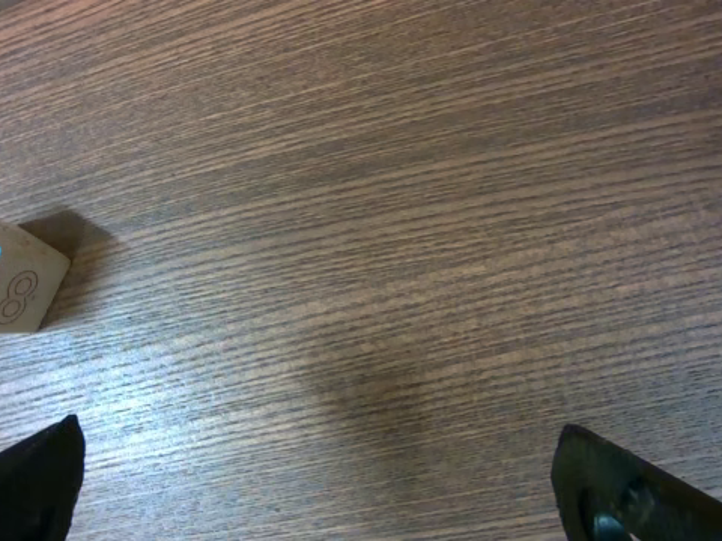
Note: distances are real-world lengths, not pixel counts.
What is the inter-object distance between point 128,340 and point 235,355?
0.038 m

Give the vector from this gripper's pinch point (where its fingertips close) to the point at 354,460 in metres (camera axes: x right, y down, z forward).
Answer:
(0.006, 0.022, 0.051)

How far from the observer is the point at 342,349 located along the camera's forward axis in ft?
0.488

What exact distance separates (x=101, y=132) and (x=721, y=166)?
0.638 feet

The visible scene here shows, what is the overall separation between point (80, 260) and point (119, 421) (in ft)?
0.186

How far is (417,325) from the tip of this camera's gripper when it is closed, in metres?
0.061

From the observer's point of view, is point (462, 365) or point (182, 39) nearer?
point (462, 365)

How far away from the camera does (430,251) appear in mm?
149

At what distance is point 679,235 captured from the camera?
0.468 feet

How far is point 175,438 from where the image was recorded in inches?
5.96

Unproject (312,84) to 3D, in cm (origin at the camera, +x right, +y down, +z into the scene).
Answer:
(-1.6, -6.1, 15.9)

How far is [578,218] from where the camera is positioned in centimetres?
14.6

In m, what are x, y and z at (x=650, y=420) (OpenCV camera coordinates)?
(0.078, 0.040, 0.138)

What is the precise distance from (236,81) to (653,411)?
16.0 cm

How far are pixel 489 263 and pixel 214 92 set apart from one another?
107 mm

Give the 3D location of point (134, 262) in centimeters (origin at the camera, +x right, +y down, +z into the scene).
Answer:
(-7.7, -0.3, 15.9)

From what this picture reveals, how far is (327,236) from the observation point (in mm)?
153

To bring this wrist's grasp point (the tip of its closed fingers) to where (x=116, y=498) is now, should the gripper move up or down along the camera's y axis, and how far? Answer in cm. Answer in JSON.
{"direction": "down", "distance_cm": 4.0}

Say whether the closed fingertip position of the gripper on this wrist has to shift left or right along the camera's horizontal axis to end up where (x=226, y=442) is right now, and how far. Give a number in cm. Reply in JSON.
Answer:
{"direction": "left", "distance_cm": 3.4}

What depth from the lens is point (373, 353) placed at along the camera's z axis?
0.148 meters

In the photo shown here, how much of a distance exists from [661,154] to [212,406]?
0.500 feet

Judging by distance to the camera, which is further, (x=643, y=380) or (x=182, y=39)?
(x=182, y=39)

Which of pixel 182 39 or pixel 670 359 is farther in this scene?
pixel 182 39

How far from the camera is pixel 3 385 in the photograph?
160mm

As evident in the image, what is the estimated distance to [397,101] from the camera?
0.155 m
